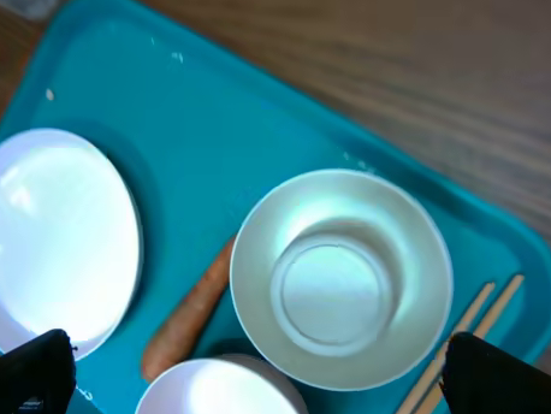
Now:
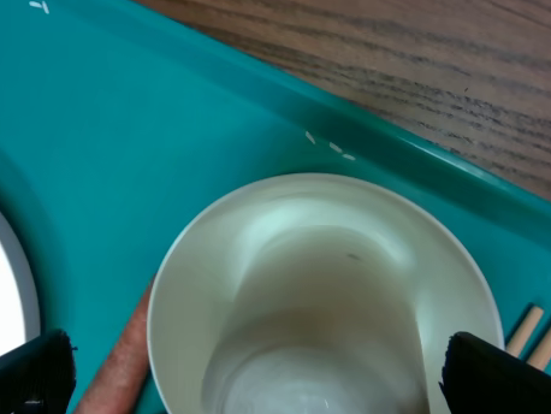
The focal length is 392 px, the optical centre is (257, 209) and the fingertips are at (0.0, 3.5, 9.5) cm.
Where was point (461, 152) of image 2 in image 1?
[446, 174]
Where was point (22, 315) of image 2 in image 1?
[137, 251]
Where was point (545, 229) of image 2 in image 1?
[497, 228]
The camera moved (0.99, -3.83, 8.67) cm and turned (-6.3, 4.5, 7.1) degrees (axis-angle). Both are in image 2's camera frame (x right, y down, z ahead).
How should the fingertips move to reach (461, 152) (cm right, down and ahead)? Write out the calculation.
Same point in image 1: (446, 174)
Lens distortion: small
With the camera's turn undone = (446, 174) rotated by (6.3, -4.5, -7.1) degrees = (404, 111)
Parallax in x = 404 − 461 = -57 px
Pixels from centre = 404 − 257 = 147 px
Depth = (focal length × move right − pixels from centre × move ahead) / parallax = (392 × 0.99 − 147 × 8.67) / (-57) = (388.08 − 1274.49) / (-57) = -886.41 / (-57) = 15.6 cm
Right of the camera = (x − centre x) × depth / focal length = (461 − 257) × 15.6 / 392 = 8.1 cm
Down from the camera = (y − centre y) × depth / focal length = (152 − 209) × 15.6 / 392 = -2.3 cm
From the fingertips = (right, down, depth) − fingertips = (8.1, -2.3, 15.6) − (0.0, 3.5, 9.5) = (8.1, -5.8, 6.1) cm
Between the fingers? no
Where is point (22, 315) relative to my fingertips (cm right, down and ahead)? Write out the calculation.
Same point in image 1: (137, 251)
Lens distortion: small
With the camera's turn undone = (137, 251) rotated by (6.3, -4.5, -7.1) degrees = (107, 225)
Parallax in y = 225 − 315 = -90 px
Pixels from centre = 225 − 209 = 16 px
Depth = (focal length × move down − pixels from centre × move ahead) / parallax = (392 × (-3.83) − 16 × 8.67) / (-90) = (-1501.36 − 138.72) / (-90) = -1640.08 / (-90) = 18.2 cm
Right of the camera ≈ -11.1 cm
Down from the camera ≈ 5.0 cm
From the fingertips = (right, down, depth) − fingertips = (-11.1, 5.0, 18.2) − (0.0, 3.5, 9.5) = (-11.1, 1.5, 8.7) cm
Between the fingers? no
